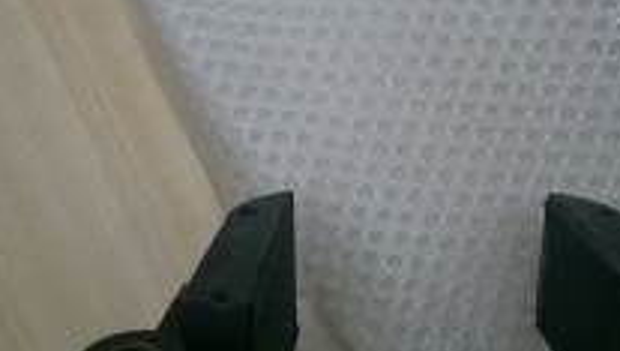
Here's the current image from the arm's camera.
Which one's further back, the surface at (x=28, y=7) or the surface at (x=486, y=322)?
It would be the surface at (x=28, y=7).

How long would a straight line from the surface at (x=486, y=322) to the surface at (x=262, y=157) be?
roughly 2.0 in

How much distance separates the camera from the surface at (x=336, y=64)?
5.1 in or so.

